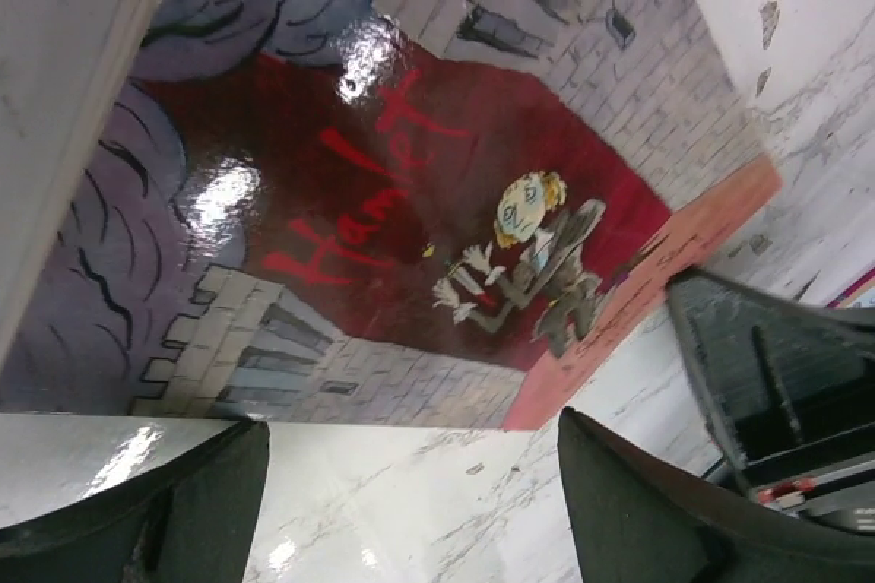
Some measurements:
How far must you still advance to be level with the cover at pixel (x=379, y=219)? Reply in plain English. The cover at pixel (x=379, y=219): 0.016 m.
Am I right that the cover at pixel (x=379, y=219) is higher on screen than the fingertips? Yes.
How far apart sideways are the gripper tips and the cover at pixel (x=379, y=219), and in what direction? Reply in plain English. 0.006 m to the left to line up with the cover at pixel (x=379, y=219).
